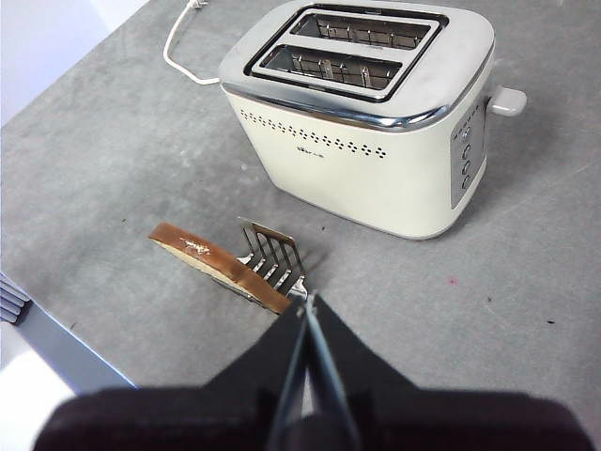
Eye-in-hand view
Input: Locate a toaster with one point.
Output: (366, 141)
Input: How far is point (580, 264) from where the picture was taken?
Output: Roughly 0.407 metres.
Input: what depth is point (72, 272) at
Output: Roughly 0.587 metres.
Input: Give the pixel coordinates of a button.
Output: (507, 100)
